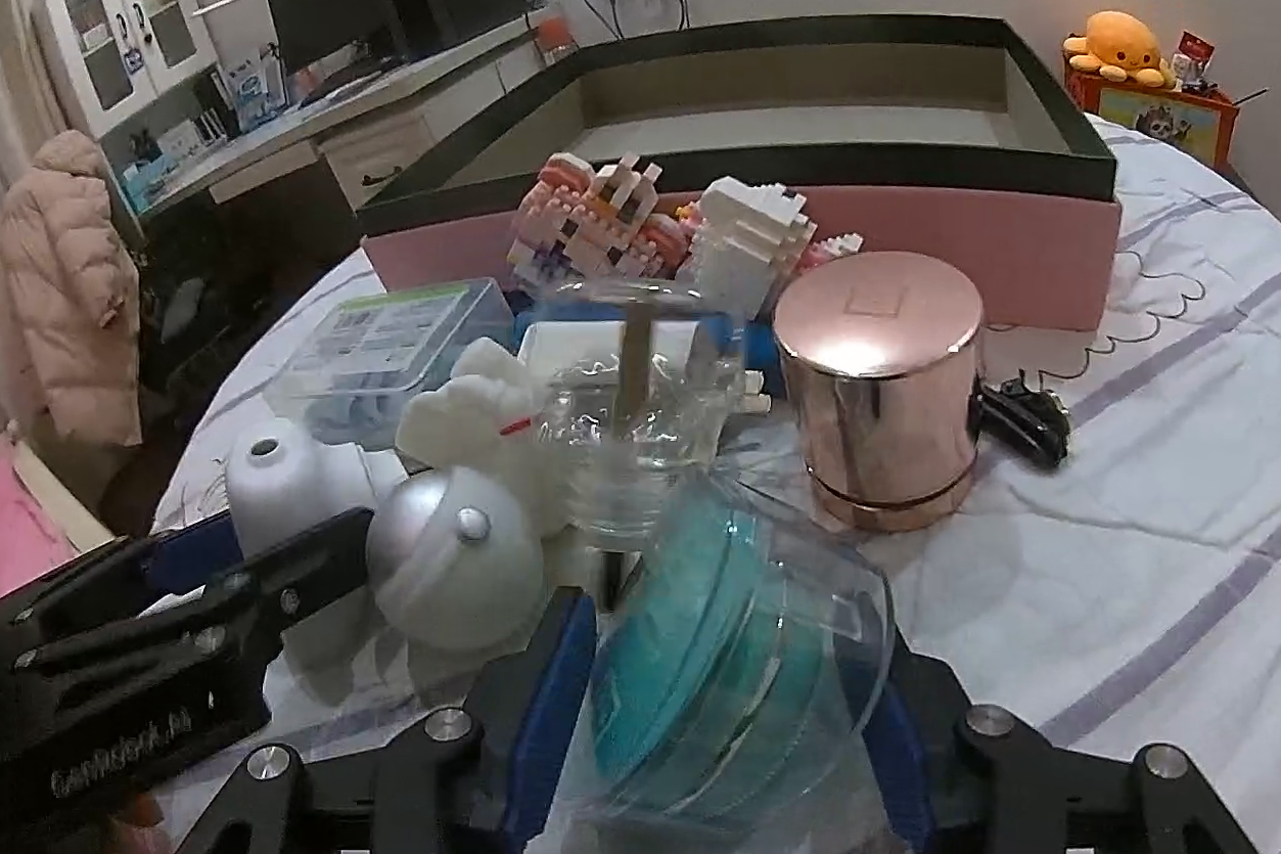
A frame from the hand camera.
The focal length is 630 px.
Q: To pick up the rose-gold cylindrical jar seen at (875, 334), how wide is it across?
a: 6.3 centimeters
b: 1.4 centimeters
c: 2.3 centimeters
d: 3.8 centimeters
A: d
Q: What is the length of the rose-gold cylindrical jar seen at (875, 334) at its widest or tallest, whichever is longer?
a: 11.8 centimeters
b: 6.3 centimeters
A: b
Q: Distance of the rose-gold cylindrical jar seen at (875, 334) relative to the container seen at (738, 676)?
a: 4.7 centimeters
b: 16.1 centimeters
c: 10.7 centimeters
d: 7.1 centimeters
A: d
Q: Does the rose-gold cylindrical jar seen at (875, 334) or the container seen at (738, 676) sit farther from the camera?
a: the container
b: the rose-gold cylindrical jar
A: b
